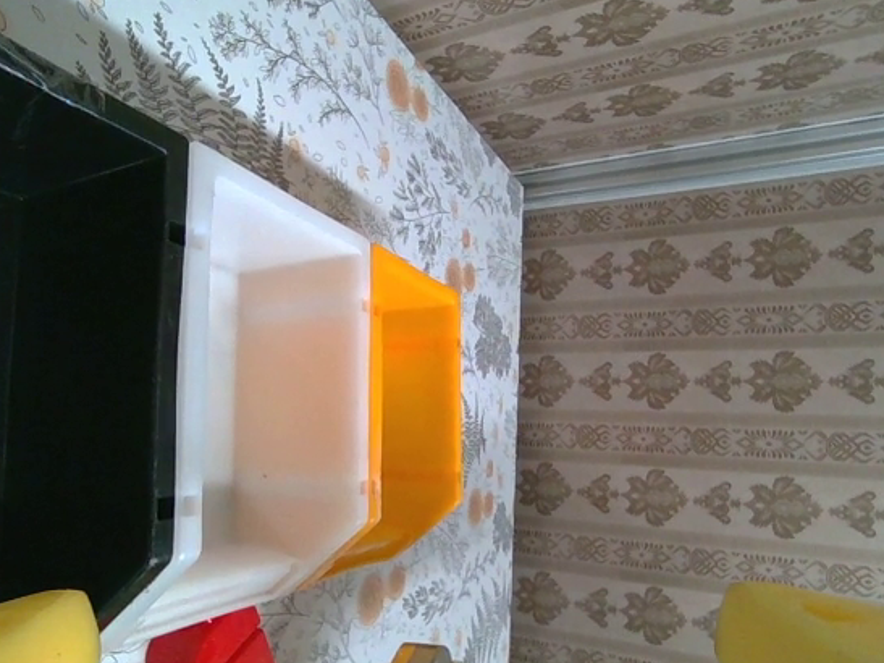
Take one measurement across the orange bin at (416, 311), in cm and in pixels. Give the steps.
Physical size ≈ 17.7 cm
Opposite edges: (386, 559), (432, 278)
Size in the image = √((432 − 386)² + (559 − 278)²) = 285 px
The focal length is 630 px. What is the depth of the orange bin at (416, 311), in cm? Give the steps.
Distance = focal length × physical size ÷ size in the image = 630 × 17.7 ÷ 285 = 39.1 cm
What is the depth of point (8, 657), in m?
0.07
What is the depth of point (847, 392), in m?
0.67
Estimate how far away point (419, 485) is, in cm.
42.0
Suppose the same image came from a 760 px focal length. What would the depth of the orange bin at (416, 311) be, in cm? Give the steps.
Distance = focal length × physical size ÷ size in the image = 760 × 17.7 ÷ 285 = 47.2 cm
